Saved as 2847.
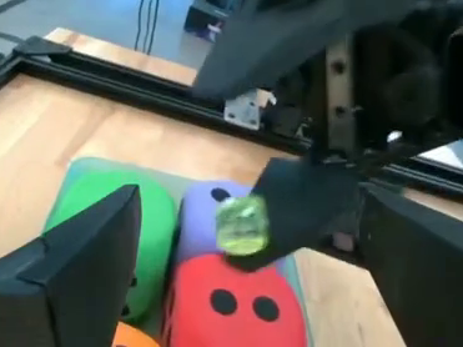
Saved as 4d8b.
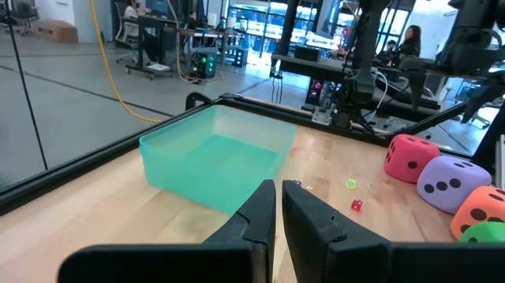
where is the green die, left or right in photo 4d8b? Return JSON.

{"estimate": "right"}

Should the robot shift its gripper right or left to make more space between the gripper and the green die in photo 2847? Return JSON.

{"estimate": "right"}

